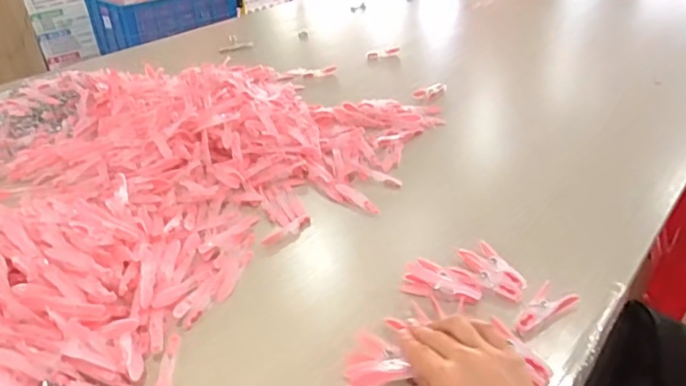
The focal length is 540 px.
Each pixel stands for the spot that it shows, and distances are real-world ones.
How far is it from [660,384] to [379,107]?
2.327 ft

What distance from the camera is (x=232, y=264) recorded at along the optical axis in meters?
0.59

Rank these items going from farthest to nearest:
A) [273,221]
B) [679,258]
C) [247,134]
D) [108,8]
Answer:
[108,8]
[679,258]
[247,134]
[273,221]

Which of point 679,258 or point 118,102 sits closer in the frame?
point 118,102

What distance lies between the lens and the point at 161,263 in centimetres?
56.2

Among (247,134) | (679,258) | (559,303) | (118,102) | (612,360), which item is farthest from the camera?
(679,258)

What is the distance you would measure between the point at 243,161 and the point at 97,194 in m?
0.19

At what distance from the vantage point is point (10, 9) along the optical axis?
236.2 cm

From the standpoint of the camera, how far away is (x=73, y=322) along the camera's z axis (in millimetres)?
486

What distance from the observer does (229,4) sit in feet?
8.40

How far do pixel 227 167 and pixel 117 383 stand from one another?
1.109 feet

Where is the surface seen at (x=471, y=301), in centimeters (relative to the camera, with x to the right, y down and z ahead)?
(12.6, 10.7, 53.5)

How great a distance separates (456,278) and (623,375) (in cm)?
67.3

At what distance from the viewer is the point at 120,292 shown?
0.53m

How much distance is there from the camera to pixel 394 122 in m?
0.87

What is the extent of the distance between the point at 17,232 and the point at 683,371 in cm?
103.5

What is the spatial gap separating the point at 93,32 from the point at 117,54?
143 mm

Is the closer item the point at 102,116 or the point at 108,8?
the point at 102,116

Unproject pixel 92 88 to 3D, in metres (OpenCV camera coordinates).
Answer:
(-0.442, -0.184, 0.962)

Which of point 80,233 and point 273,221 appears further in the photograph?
point 273,221

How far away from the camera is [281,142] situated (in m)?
0.77

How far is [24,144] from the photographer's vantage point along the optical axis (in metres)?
0.84

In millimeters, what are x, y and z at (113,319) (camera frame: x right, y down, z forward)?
(-216, 120, 513)
